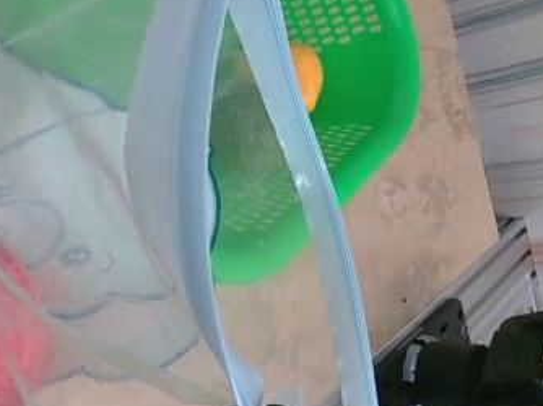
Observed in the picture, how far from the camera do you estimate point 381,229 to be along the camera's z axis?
0.573 metres

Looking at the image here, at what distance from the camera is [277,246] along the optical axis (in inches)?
13.12

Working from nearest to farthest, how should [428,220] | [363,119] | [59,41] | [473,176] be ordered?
[59,41] → [363,119] → [428,220] → [473,176]

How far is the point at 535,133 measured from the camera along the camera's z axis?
30.14 inches

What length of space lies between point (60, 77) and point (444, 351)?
390 millimetres

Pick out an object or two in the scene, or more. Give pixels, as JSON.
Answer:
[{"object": "pale blue zipper", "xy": [178, 77]}]

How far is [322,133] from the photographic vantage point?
444mm

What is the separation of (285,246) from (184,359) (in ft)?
0.380

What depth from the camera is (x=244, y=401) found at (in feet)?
0.303

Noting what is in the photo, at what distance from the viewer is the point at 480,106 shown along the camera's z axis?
31.34 inches

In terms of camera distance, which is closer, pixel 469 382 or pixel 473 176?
pixel 469 382

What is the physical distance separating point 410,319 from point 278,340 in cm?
18.2

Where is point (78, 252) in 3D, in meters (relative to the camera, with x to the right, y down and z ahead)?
(-0.107, 0.028, 0.347)

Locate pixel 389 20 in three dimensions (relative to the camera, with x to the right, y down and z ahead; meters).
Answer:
(0.080, -0.125, 0.440)

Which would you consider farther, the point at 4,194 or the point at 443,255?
the point at 443,255

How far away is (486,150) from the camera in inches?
31.77

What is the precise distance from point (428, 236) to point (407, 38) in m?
0.249

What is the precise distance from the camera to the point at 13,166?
0.322 metres
